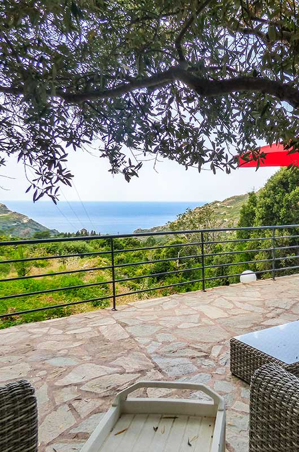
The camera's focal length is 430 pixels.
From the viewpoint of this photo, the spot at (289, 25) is 3.21 m away.
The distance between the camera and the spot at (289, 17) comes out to 3.22 m.
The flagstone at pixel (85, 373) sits 4.01 m from the camera.
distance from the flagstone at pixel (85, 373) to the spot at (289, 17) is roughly 3.48 m
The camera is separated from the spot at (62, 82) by 3.12 m.
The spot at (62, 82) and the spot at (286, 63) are 1.64 m apart.
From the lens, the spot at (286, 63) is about 3.11 m away.
